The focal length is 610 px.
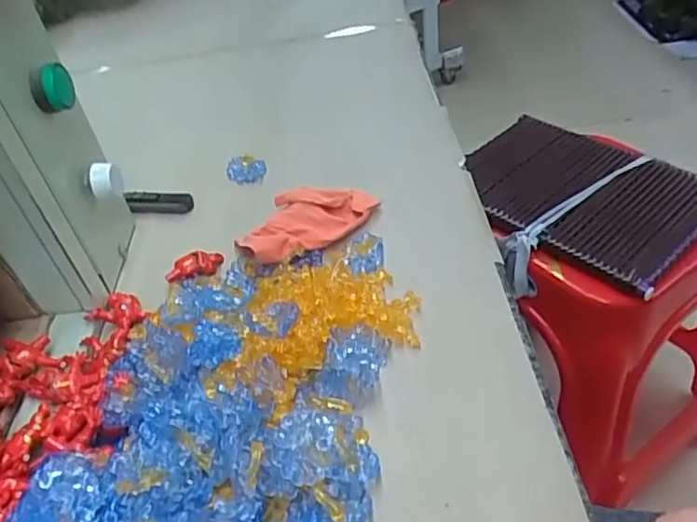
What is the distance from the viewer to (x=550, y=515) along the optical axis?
11.46 inches

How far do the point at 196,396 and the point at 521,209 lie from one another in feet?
1.85

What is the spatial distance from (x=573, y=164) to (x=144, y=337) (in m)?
0.64

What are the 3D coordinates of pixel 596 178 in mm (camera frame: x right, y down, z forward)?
(324, -108, 802)

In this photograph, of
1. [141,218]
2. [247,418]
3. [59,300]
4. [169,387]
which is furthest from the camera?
[141,218]

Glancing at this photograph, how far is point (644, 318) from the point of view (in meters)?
0.71

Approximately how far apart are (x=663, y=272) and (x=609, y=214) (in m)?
0.10

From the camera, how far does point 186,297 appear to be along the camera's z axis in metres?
0.42

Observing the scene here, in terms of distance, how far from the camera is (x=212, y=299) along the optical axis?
0.41 meters

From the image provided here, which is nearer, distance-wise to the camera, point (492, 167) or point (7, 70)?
point (7, 70)

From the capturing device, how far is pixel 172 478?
0.28 m

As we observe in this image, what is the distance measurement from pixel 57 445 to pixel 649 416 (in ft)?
3.47

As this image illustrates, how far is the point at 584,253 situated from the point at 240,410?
1.712 ft

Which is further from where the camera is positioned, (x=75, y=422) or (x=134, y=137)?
(x=134, y=137)

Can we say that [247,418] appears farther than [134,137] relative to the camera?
No

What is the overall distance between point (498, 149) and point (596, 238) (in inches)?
8.71

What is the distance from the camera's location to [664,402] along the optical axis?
1085 mm

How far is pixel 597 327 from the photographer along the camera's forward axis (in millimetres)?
719

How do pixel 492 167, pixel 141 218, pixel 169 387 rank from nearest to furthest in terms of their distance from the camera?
1. pixel 169 387
2. pixel 141 218
3. pixel 492 167

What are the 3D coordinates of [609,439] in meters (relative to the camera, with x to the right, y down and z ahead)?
(0.355, 0.242, 0.834)

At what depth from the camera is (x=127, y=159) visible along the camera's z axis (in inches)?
38.36

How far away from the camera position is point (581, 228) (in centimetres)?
74.4

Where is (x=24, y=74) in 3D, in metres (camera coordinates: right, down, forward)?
(-0.190, -0.110, 0.361)
